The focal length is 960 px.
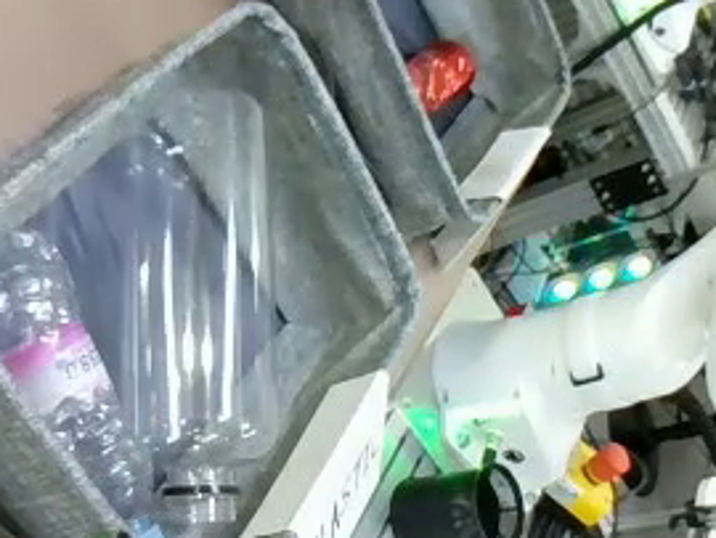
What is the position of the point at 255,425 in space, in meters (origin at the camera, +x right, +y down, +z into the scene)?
(-0.060, 0.091, 0.557)

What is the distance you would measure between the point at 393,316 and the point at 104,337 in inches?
7.23

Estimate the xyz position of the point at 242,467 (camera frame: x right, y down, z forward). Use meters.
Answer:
(-0.065, 0.112, 0.533)

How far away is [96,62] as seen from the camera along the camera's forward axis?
1.860 feet

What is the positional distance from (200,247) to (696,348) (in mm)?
483

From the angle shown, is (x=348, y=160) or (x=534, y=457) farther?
(x=534, y=457)

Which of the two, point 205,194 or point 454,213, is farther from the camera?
point 454,213

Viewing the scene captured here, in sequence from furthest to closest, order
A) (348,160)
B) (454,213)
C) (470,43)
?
1. (470,43)
2. (454,213)
3. (348,160)

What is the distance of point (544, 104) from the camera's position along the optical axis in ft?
2.768

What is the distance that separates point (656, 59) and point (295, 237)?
1.381 m

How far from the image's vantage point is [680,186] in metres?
1.903

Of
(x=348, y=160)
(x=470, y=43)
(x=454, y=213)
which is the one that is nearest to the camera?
(x=348, y=160)

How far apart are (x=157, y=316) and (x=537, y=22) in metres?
0.494

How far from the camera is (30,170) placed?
15.10 inches

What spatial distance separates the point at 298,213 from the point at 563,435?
1.526ft

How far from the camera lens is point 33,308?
1.567ft

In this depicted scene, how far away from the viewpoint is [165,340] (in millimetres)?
541

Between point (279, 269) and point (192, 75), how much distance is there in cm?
13.7

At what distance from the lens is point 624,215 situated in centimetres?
207.4

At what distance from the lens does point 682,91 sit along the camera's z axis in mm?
1934

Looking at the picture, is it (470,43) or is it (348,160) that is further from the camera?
(470,43)

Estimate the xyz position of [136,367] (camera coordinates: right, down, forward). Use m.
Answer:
(-0.122, 0.053, 0.520)

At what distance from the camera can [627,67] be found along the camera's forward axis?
70.94 inches
